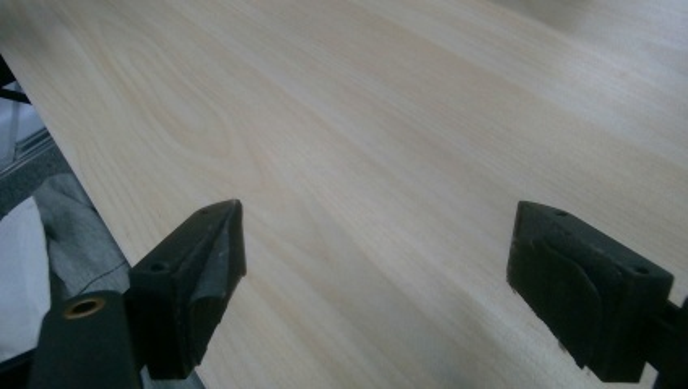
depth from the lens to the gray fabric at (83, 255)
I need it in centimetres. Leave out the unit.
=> 23.1
